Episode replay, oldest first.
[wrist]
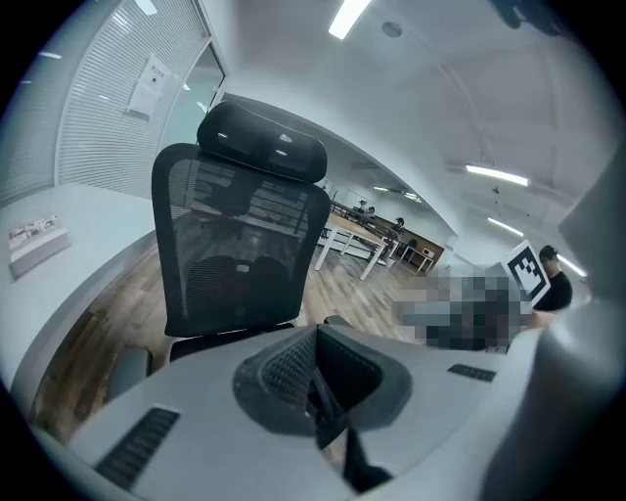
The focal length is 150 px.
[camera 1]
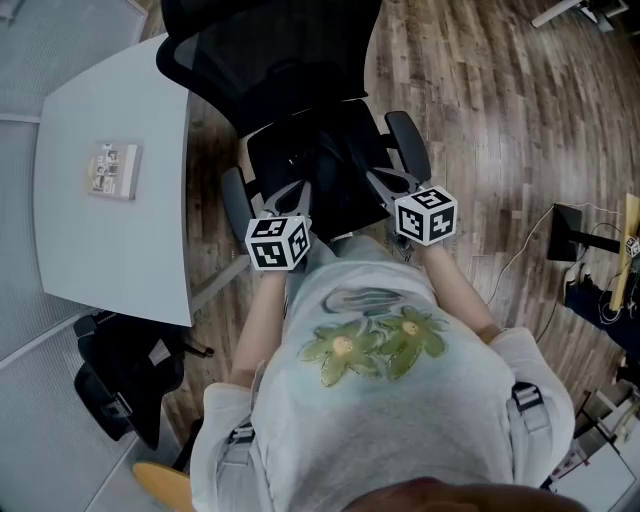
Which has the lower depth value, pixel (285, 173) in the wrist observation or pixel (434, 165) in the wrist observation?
Pixel (285, 173) in the wrist observation.
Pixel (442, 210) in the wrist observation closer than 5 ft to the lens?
No.
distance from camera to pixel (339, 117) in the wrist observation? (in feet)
6.6 ft.
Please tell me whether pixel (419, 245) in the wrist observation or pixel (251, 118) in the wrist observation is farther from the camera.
Pixel (419, 245) in the wrist observation.
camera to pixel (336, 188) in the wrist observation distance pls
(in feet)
16.0 ft.
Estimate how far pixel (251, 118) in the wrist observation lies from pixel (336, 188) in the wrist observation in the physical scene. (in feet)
16.5 ft.
